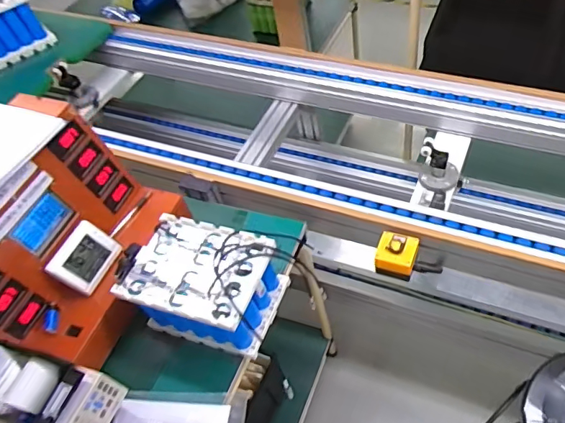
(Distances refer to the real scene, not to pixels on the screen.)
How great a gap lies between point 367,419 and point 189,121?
129.0 centimetres

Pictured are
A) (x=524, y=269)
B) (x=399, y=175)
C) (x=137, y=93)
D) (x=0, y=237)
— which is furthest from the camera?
(x=137, y=93)

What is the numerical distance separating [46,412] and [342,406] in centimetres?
117.6

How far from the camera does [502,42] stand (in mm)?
1965

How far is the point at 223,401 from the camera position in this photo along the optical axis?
82.4cm

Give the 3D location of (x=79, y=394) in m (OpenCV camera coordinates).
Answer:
(-0.302, 0.283, 0.738)

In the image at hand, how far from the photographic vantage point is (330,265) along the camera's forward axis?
1285 mm

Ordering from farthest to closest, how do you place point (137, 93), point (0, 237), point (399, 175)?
1. point (137, 93)
2. point (399, 175)
3. point (0, 237)

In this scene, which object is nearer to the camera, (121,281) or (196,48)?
(121,281)

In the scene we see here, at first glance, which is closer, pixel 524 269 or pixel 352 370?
pixel 524 269

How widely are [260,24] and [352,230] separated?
1034 mm

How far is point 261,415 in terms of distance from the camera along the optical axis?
127.7cm

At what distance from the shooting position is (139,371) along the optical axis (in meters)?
0.96

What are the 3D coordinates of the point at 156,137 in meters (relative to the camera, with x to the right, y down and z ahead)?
(-0.447, -0.268, 1.824)

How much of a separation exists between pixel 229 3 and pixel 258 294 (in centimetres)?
147.2

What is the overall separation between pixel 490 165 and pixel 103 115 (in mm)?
1672

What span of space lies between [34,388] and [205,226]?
361mm

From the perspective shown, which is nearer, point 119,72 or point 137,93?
point 119,72

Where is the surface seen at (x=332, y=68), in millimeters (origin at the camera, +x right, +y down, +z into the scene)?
(156, -407, 1342)

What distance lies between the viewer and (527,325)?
3.637 feet

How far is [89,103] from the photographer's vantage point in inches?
62.80

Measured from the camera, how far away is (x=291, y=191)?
1.10 meters

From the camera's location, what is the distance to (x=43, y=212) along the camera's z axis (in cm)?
90.1
